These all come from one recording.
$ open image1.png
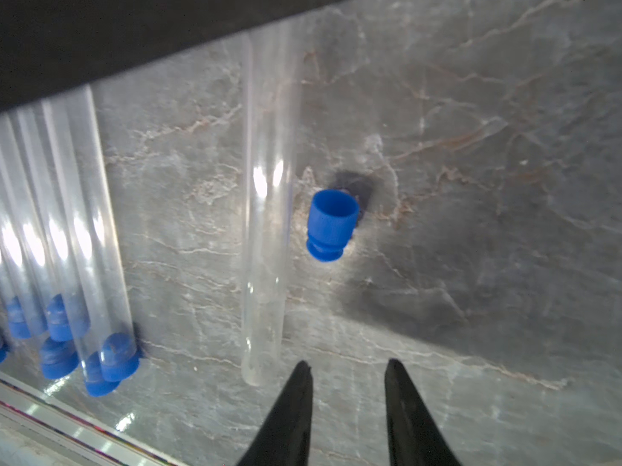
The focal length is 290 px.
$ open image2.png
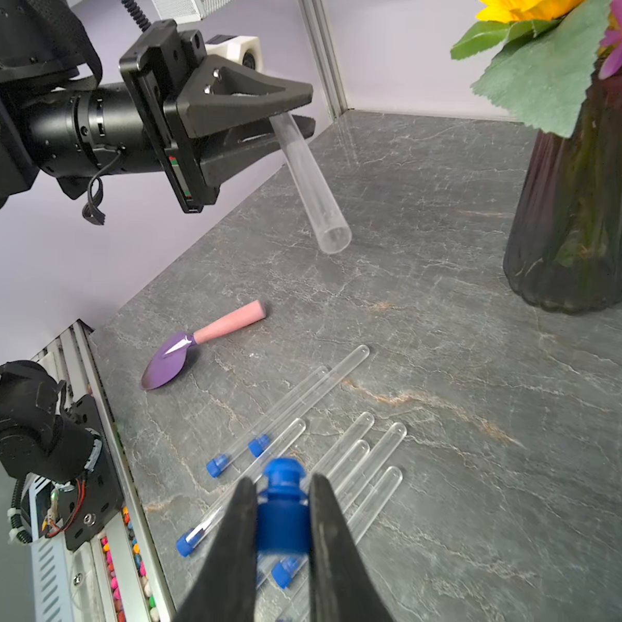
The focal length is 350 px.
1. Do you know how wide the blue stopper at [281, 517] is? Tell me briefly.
Around 0.4 inches across.
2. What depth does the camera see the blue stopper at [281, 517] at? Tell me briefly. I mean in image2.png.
3.1 inches or so.
